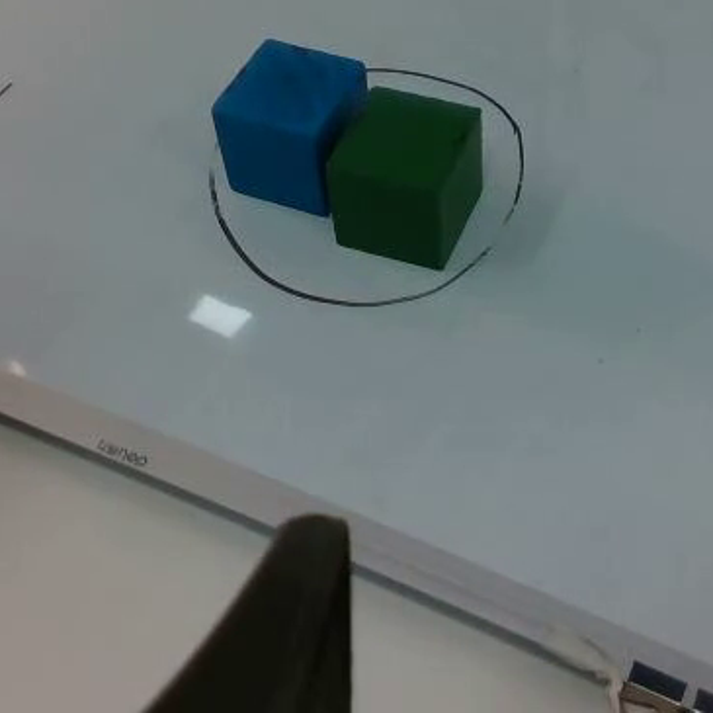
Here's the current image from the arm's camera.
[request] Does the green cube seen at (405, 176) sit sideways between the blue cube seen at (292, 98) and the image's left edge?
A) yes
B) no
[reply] B) no
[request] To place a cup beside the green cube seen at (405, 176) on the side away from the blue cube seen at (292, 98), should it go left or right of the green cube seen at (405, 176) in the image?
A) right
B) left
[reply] A) right
